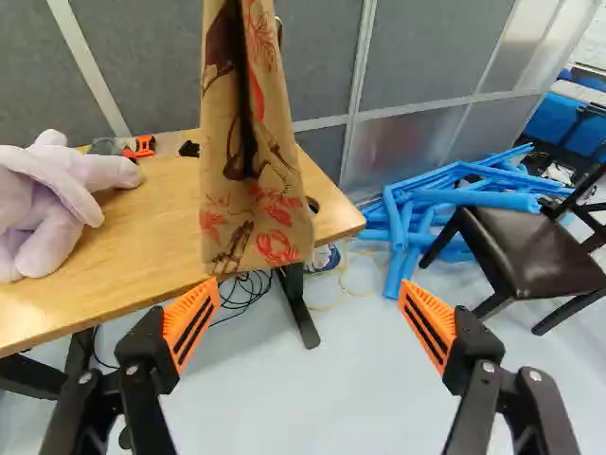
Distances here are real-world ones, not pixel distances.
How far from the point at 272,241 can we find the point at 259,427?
784mm

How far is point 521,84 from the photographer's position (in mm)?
1420

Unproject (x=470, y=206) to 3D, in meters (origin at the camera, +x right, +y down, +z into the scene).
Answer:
(0.667, -0.130, 0.949)

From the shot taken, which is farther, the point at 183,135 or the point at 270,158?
the point at 183,135

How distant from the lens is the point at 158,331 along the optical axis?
12.1cm

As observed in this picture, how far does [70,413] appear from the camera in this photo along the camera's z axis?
0.083 m

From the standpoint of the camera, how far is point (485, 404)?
0.090 m

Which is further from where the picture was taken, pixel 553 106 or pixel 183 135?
pixel 553 106

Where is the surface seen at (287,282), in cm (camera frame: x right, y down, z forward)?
(-10.2, 18.5, 93.3)

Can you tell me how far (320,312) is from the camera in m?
1.065

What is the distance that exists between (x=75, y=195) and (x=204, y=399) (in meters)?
0.816

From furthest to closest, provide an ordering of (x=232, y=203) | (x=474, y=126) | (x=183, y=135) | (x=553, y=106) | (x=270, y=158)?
(x=553, y=106) > (x=474, y=126) > (x=183, y=135) > (x=232, y=203) > (x=270, y=158)

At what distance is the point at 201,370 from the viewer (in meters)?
0.887

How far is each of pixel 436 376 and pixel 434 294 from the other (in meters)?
0.390

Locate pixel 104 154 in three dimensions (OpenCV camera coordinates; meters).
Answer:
(-0.541, -0.217, 0.580)

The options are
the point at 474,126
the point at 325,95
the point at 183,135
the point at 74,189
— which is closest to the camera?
the point at 74,189

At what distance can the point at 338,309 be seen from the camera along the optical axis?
1077 mm

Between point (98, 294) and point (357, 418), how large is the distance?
873 millimetres

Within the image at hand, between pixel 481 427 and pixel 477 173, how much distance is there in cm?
182.3

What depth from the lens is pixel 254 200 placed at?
30.7cm

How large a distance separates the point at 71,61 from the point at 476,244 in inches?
53.76

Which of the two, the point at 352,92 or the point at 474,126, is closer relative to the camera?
the point at 352,92

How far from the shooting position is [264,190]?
29.2cm
